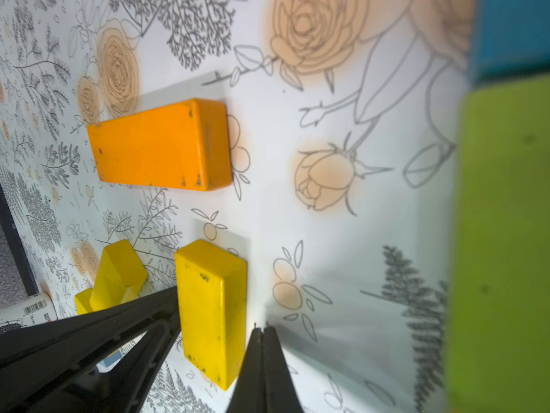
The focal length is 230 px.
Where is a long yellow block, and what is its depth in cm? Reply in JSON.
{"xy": [212, 273], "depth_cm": 8.8}
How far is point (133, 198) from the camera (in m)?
0.14
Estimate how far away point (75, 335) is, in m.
0.10
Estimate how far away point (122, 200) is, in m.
0.15
